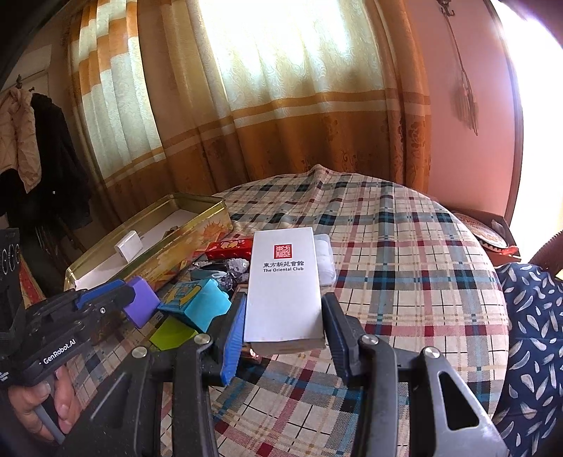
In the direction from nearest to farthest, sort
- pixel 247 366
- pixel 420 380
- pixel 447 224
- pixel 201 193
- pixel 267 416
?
1. pixel 420 380
2. pixel 267 416
3. pixel 247 366
4. pixel 447 224
5. pixel 201 193

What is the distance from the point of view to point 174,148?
687 mm

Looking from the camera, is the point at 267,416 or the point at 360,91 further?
the point at 360,91

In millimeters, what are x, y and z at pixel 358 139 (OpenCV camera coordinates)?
(232, -322, 595)

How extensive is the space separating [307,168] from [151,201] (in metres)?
0.874

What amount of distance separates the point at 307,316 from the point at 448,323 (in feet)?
0.382

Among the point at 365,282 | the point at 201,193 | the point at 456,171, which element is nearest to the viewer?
the point at 365,282

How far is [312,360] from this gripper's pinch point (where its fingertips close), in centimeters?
5.2

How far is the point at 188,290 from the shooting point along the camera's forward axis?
171 mm

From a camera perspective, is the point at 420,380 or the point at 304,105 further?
the point at 304,105

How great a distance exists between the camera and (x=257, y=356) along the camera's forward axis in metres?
0.141

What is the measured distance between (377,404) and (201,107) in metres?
0.899

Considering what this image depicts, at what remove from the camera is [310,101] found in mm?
560

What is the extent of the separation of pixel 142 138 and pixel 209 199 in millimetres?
874

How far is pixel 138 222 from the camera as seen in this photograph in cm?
36.0

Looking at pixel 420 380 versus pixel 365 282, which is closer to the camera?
pixel 420 380

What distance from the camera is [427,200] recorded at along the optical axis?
26.0 cm

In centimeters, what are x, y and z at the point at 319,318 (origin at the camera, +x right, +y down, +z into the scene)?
(1.7, 3.7, 10.0)

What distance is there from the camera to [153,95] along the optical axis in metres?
0.563

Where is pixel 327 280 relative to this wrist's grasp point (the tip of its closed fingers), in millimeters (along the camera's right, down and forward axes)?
(38, -2, 62)

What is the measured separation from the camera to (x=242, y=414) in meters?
0.108

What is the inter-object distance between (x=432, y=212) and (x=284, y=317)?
24.6 cm

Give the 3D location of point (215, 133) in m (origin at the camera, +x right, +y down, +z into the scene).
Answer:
(-0.259, -0.410, 0.713)

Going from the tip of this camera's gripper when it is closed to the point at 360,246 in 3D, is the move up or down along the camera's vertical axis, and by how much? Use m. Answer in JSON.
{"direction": "up", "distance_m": 0.032}

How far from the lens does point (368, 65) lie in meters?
0.417

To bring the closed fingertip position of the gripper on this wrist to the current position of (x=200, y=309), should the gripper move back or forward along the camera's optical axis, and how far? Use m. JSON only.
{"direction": "forward", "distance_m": 0.024}

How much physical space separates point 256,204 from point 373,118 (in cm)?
44.5
